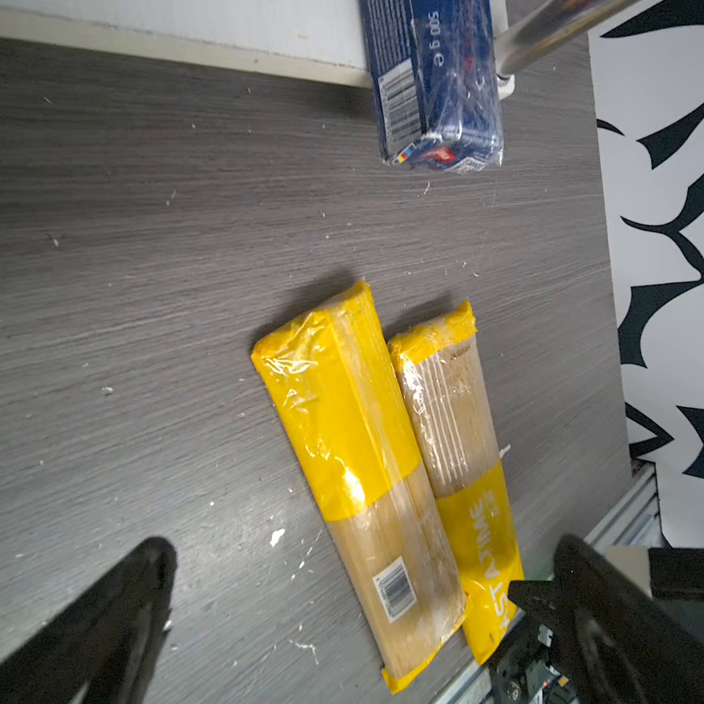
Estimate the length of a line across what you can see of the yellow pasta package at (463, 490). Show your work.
Physical span ≈ 27.4 cm
Endpoints: (429, 321), (495, 648)
Span in the image = sqrt((495 - 429)^2 + (648 - 321)^2) = 334 px
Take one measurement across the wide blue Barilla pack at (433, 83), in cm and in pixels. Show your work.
Physical span ≈ 6.9 cm
Endpoints: (373, 89), (495, 78)
Span in the image = sqrt((495 - 373)^2 + (89 - 78)^2) = 122 px
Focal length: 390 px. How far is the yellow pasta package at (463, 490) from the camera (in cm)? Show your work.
Distance from the camera = focal length * physical span / span in the image = 390 * 27.4 / 334 = 32.0 cm
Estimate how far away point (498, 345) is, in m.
0.396
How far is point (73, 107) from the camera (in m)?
0.194
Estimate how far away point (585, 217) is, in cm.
51.1
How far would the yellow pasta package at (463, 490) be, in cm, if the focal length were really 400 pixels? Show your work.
Distance from the camera = focal length * physical span / span in the image = 400 * 27.4 / 334 = 32.8 cm
